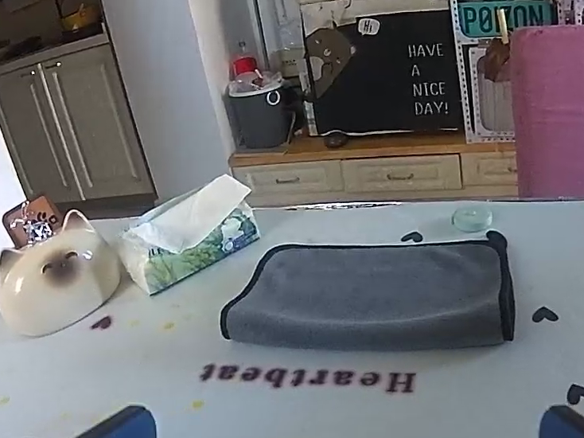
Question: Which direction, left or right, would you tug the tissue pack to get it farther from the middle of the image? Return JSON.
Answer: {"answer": "left"}

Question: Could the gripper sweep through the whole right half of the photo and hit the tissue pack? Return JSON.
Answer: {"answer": "no"}

